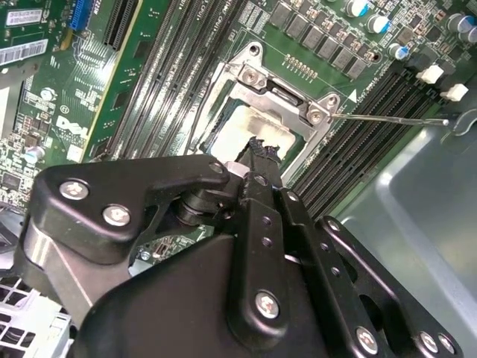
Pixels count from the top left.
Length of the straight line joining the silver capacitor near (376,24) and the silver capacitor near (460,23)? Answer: About 43 millimeters
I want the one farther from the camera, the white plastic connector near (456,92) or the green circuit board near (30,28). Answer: The white plastic connector
